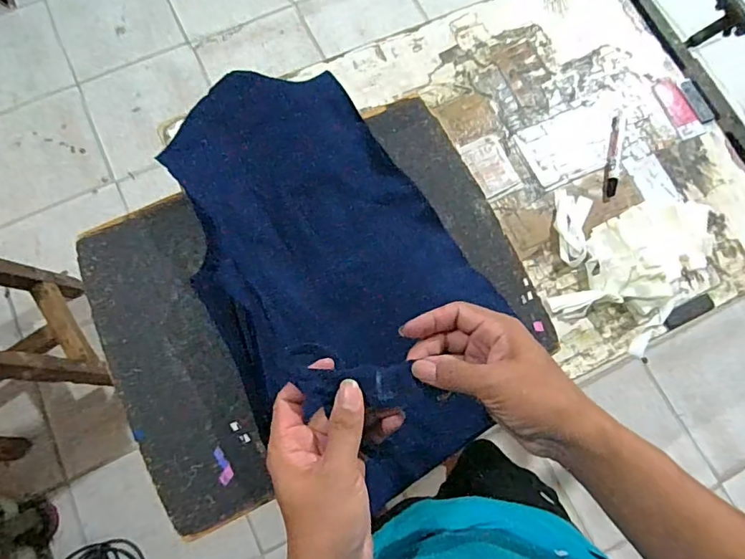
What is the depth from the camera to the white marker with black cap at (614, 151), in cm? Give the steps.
Edge pixels: (616, 115), (611, 198)
Actual size across the view ≈ 12.8 cm
Size in the image = sqrt((616 - 611)^2 + (198 - 115)^2) = 83 px
Focal length ≈ 480 px
Distance = focal length * actual size / size in the image = 480 * 12.8 / 83 = 74.0 cm
